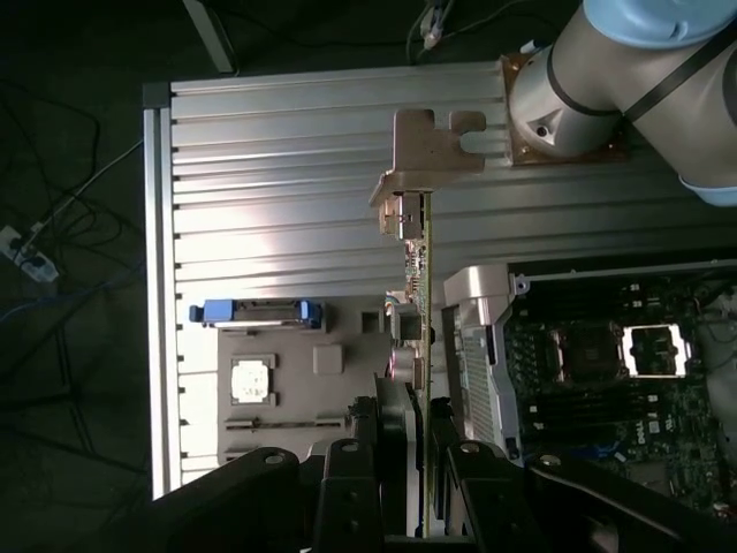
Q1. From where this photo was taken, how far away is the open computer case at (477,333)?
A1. 44 cm

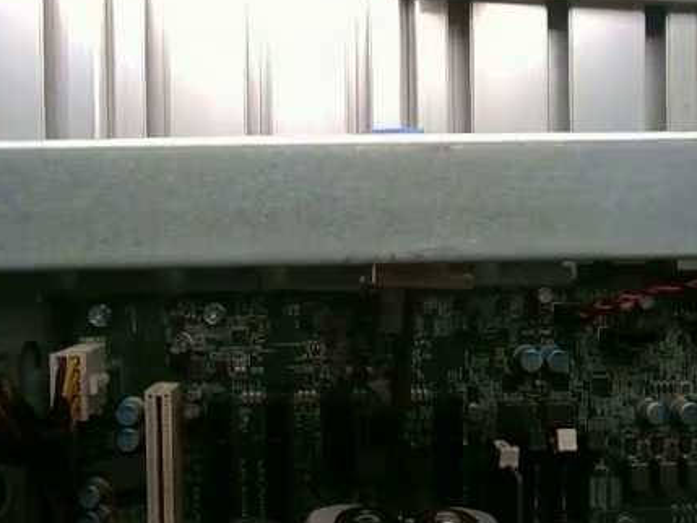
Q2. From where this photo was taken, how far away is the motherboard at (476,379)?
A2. 23 cm

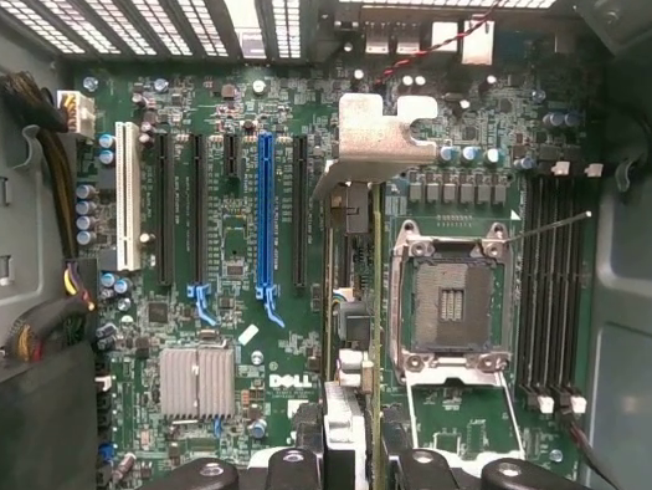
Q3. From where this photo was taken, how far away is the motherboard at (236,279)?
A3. 30 cm

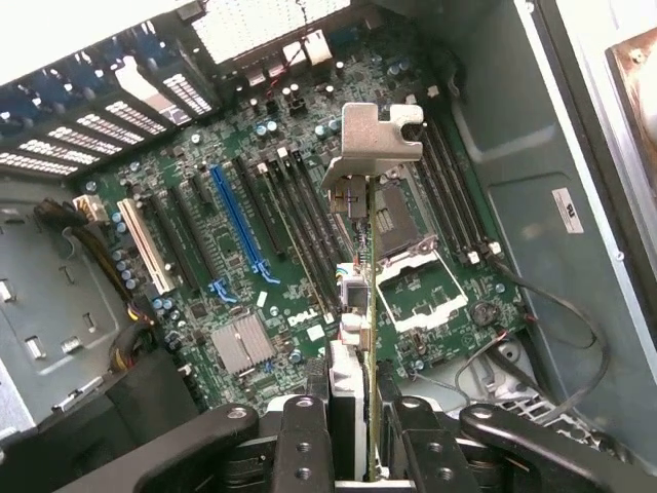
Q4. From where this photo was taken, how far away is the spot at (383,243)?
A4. 36 cm

